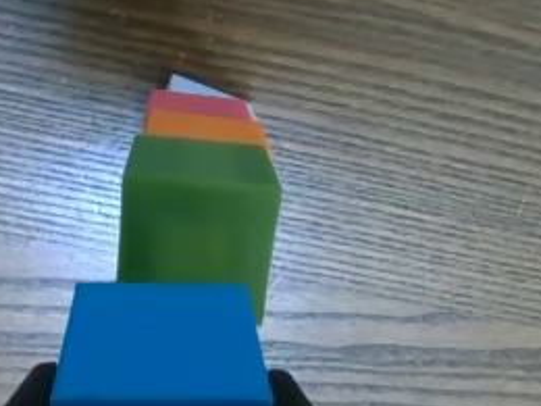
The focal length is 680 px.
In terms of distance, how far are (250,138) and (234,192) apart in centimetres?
2.9

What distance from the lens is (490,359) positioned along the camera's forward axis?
0.252 metres

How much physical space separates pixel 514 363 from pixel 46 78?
7.32 inches

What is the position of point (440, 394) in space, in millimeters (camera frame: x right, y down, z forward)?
(58, 68, 255)

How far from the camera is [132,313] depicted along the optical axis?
0.089 m

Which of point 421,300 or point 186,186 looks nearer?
point 186,186

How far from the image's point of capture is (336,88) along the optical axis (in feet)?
0.700

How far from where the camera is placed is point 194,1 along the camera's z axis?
19.9 cm

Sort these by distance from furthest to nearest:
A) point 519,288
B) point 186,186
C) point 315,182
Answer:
1. point 519,288
2. point 315,182
3. point 186,186

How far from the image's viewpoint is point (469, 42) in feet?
0.702

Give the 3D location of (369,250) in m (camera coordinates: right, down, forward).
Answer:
(0.031, 0.016, 0.233)

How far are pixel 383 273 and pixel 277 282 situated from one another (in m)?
0.035

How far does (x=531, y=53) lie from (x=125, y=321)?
0.562 feet

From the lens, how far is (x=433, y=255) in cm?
23.6

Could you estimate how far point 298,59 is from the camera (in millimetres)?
209

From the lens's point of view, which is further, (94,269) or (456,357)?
(456,357)

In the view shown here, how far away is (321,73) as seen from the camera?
0.211 meters
